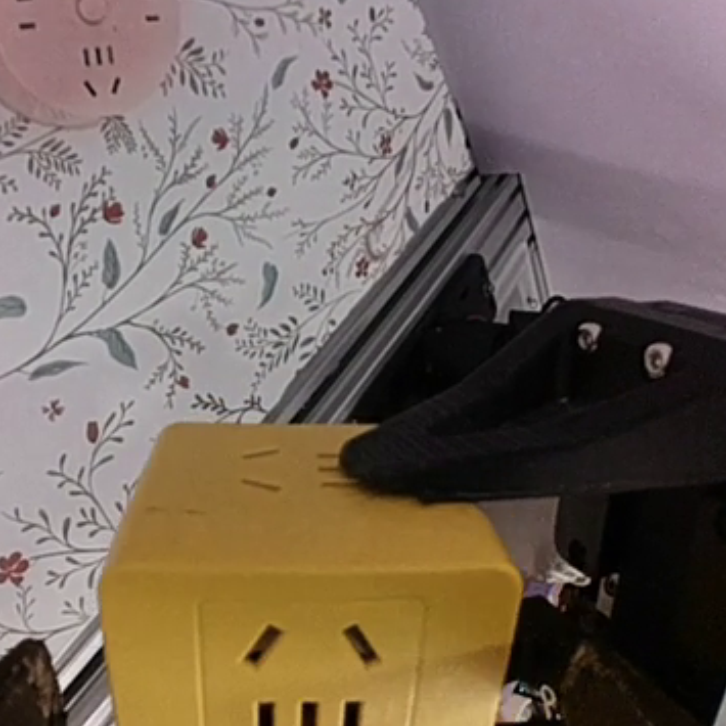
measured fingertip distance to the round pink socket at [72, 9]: 27.9 cm
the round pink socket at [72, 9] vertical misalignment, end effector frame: up: 9.9 cm
